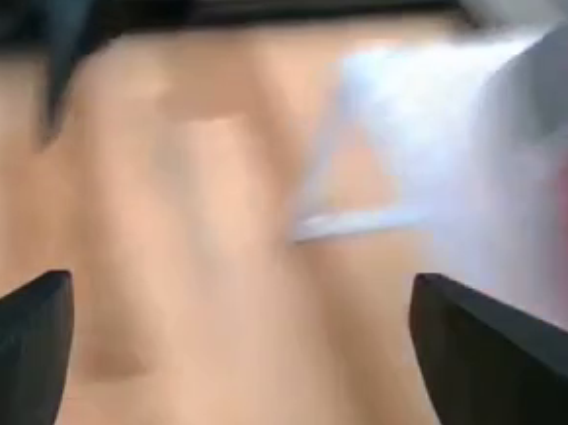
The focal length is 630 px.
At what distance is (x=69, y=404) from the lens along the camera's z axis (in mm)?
313

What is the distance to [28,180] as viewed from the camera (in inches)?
15.46

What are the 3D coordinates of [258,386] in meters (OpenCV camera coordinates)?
(-0.015, 0.092, 0.341)

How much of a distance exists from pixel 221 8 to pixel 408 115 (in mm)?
289

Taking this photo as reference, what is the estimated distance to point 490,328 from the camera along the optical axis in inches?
3.49

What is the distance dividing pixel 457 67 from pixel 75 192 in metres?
0.24

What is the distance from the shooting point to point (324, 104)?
0.49m

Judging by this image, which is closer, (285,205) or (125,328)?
(125,328)

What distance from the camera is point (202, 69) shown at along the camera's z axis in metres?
0.49

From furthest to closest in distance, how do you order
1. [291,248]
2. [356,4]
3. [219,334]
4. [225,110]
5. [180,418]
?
1. [356,4]
2. [225,110]
3. [291,248]
4. [219,334]
5. [180,418]

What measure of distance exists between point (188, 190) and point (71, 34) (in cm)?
20.5

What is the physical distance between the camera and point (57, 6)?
0.717ft

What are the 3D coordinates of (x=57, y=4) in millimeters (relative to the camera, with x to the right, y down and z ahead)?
(-82, -75, 219)

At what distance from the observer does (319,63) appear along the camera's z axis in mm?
522

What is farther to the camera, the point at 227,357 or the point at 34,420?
the point at 227,357

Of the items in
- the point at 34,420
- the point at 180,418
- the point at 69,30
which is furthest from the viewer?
the point at 180,418

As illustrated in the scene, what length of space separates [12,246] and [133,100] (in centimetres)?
14.9

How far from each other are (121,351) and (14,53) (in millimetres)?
264

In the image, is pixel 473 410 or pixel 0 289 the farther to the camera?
pixel 0 289

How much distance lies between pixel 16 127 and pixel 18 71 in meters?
0.06

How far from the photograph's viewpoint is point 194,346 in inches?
13.68

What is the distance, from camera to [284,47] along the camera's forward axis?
0.53 m

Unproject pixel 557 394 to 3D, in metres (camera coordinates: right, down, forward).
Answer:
(0.030, 0.020, 0.077)
